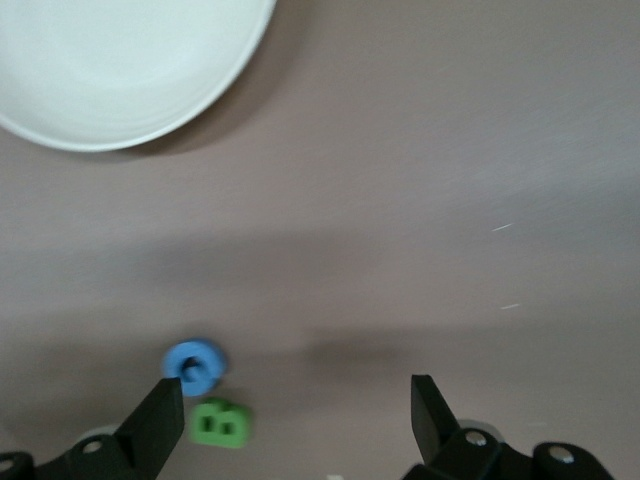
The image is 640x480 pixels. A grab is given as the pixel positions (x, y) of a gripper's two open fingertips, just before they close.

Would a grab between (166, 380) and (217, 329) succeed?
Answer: Yes

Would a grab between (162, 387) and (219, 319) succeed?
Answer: Yes

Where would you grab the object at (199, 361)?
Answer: [[146, 338], [250, 386]]

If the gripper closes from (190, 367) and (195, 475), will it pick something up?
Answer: No

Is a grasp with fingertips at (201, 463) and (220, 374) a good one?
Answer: No

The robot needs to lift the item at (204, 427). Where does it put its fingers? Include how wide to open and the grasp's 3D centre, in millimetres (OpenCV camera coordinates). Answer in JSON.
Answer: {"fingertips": [[200, 458], [249, 390]], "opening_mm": 54, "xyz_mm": [-58, 109, 228]}

